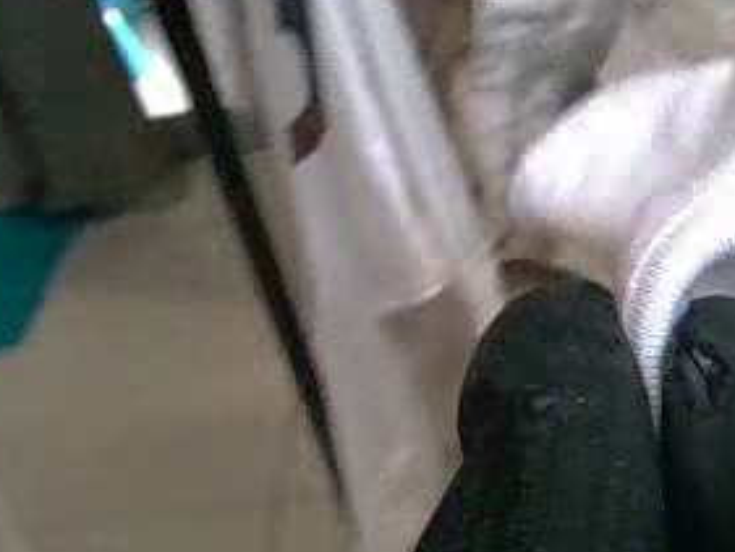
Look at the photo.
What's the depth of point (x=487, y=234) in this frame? about 0.53 metres
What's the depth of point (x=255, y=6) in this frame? about 0.54 metres
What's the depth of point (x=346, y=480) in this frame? about 0.64 metres
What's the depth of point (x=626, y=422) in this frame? about 0.07 metres
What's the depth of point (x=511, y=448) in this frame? about 0.07 metres
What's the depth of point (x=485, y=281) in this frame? about 0.53 metres
